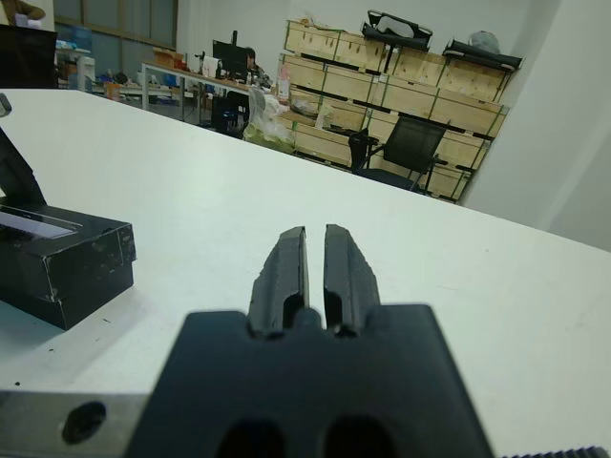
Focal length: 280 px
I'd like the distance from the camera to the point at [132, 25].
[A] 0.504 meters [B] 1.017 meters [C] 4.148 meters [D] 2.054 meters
[C]
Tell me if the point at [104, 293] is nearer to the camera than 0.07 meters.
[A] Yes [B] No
[B]
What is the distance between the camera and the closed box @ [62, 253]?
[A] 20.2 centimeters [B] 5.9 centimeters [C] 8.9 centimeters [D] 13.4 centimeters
[D]
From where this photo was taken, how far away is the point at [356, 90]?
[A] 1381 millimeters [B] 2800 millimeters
[B]
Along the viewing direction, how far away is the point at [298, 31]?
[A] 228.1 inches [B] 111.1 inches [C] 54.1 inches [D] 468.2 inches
[B]
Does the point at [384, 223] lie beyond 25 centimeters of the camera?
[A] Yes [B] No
[A]
